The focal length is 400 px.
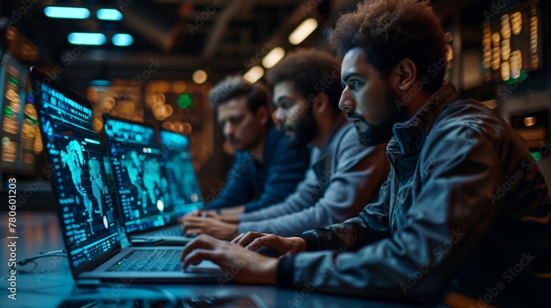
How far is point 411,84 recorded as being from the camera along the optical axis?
100 cm

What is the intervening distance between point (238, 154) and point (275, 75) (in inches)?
42.2

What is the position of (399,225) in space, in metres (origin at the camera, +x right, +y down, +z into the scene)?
(0.31, 0.18, 1.01)

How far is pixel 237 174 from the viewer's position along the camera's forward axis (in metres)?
2.93

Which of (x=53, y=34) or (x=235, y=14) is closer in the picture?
(x=235, y=14)

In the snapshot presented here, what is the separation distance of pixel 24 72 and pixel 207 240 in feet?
6.57

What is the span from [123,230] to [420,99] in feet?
3.26

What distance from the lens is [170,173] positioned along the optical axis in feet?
6.32

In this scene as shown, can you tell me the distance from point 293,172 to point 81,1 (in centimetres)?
300

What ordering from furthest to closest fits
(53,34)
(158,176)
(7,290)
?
(53,34), (158,176), (7,290)

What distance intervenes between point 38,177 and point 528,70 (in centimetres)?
281

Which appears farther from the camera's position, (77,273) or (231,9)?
(231,9)

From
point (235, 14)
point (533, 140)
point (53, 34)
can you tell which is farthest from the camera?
point (53, 34)

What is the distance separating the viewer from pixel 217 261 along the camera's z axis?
0.80 m

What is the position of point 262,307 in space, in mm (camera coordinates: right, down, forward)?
(-21, 250, 649)

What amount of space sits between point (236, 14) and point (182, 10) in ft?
2.74

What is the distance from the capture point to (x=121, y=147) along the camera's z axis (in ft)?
4.62

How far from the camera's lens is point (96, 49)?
261 inches

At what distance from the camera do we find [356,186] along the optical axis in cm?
146

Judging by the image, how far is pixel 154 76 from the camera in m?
6.96

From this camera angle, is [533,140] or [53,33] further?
[53,33]

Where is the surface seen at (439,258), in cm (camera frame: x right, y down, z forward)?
(28, 18, 67)

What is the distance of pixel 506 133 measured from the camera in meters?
0.83
